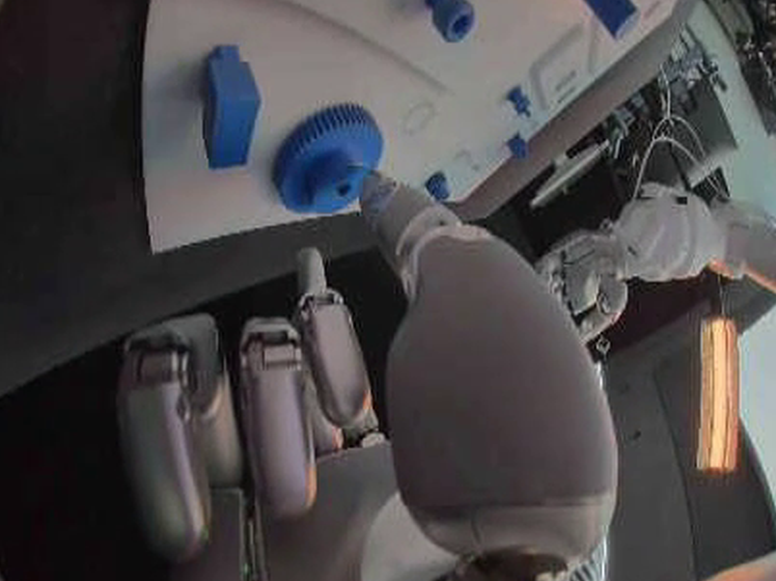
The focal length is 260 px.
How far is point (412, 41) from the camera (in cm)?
9.3
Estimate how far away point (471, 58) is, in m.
0.12
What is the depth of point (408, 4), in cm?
7.6
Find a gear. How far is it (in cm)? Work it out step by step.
Pixel: (327, 159)
Edge pixels: (296, 210), (358, 106)
Size in pixels = sqrt((358 - 296)^2 + (210 - 106)^2) = 121 px
Physical size ≈ 5.5 cm
Depth = focal length * physical size / size in pixels = 260 * 5.5 / 121 = 11.8 cm
